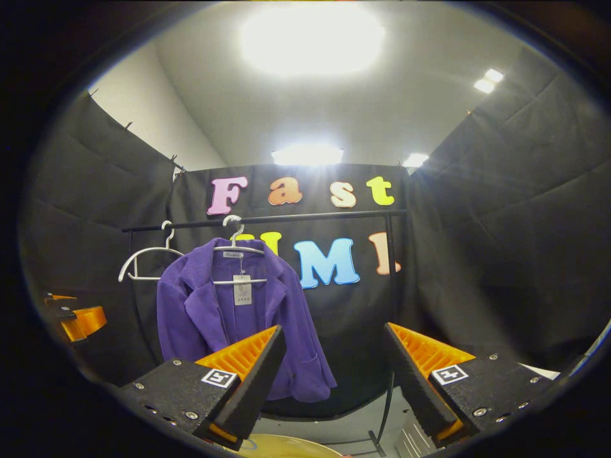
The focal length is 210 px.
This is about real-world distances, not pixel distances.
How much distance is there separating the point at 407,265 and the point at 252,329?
1.000m

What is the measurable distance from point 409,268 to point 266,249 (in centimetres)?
95.3

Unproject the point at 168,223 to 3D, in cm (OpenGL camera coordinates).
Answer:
(-41.8, 2.1, -51.7)

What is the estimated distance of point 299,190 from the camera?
1378 millimetres

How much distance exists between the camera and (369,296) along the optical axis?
41.06 inches

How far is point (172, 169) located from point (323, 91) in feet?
5.831

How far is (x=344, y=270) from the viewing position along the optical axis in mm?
1117

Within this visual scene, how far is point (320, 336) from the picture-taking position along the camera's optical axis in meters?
0.930

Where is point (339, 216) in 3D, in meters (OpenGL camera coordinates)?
(0.087, 0.036, -0.518)

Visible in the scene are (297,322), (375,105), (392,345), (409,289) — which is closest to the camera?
(392,345)

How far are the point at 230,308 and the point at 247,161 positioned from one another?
3.329 metres

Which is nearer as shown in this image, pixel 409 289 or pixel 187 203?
pixel 409 289

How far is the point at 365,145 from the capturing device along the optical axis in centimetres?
288.7

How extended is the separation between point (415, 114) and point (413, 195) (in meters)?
1.809

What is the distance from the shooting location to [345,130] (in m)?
2.547

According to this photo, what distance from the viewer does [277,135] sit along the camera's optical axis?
103.45 inches

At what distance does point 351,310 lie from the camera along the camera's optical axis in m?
1.005

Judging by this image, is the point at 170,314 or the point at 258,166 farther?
the point at 258,166

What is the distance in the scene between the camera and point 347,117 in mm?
2272

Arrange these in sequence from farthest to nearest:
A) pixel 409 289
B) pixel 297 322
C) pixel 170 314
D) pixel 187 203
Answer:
pixel 187 203 > pixel 409 289 > pixel 297 322 > pixel 170 314

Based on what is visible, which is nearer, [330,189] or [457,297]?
[457,297]

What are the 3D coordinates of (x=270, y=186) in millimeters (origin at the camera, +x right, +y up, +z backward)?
(-250, 331, -1379)

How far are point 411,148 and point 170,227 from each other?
3.522 m
